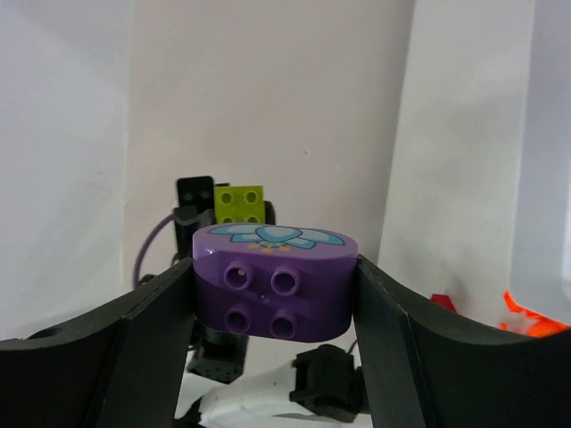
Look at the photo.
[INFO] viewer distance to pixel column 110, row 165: 73.7 cm
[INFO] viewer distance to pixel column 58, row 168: 73.4 cm
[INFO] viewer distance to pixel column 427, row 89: 52.8 cm
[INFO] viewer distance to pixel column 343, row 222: 77.2 cm
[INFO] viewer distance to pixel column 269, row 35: 70.6 cm
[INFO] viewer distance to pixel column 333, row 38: 70.6 cm
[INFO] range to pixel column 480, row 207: 34.6 cm
